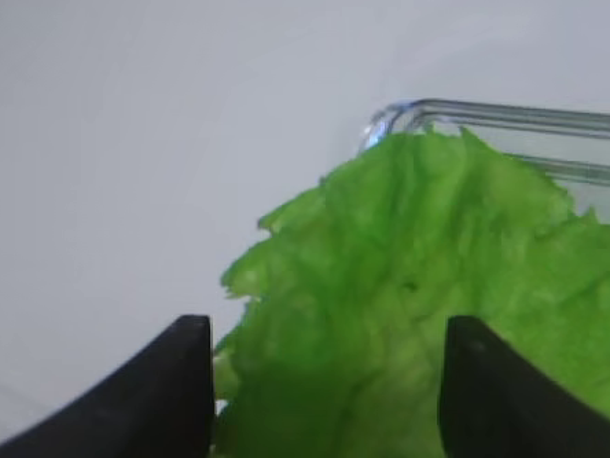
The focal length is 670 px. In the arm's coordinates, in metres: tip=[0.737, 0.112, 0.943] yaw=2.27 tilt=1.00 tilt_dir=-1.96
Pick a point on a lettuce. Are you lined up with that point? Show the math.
Lettuce: at (430, 229)
Going straight down, the gripper lands at: (378, 385)
Offset right in the picture ≈ 0.012 m
Offset up in the picture ≈ 0.033 m
Picture right, in the arm's axes = (cos(yaw), sin(yaw)) = (cos(2.27), sin(2.27)) = (-0.644, 0.765)
Picture up, in the arm's axes = (-sin(yaw), cos(yaw)) = (-0.765, -0.644)
Move = offset right · picture right + offset up · picture up = 0.012 · (-0.644, 0.765) + 0.033 · (-0.765, -0.644) = (-0.033, -0.012) m
Target = tip + move = (0.737, 0.112) + (-0.033, -0.012) = (0.704, 0.100) m
Length of the move = √((-0.033)² + (-0.012)²) = 0.035 m
Lined up (within 0.02 m)? 0.035 ≥ 0.02, so no
